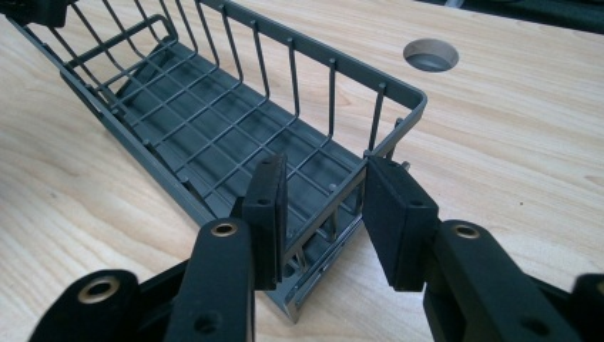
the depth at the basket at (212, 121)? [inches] 9.4 inches
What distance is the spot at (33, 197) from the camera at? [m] 0.236 metres
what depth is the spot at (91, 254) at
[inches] 8.1 inches
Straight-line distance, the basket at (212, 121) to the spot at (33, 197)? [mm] 150 millimetres
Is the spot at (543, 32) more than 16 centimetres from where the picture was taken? Yes
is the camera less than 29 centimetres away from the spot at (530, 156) Yes
